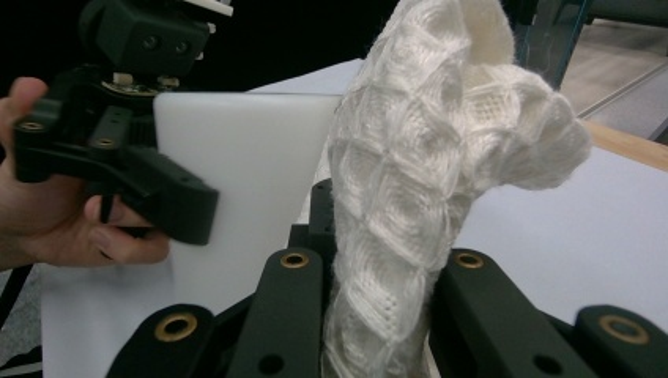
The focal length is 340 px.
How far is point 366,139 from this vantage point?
67 mm

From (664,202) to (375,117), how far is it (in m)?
0.359

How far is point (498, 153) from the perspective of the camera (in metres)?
0.070

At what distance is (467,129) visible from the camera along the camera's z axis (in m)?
0.069

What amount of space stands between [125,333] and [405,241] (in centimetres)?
24.4

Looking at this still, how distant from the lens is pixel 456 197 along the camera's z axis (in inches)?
2.71

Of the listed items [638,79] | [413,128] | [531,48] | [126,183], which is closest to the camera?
[413,128]

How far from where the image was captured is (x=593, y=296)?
0.749 feet

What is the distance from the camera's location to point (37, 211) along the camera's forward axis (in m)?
0.196

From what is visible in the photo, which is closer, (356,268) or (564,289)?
(356,268)

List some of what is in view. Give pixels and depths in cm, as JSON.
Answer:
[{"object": "cloth", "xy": [408, 205], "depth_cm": 6.5}]

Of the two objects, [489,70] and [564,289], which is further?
[564,289]

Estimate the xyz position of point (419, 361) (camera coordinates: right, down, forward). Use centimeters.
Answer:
(1.8, 3.7, 7.3)

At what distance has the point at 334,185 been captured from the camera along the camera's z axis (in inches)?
2.94

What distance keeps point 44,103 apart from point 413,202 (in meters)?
0.191

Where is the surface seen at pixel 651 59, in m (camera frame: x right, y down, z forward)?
(2.099, -0.855, 2.250)

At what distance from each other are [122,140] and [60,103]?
37 mm

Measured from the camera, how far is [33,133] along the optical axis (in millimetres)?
155
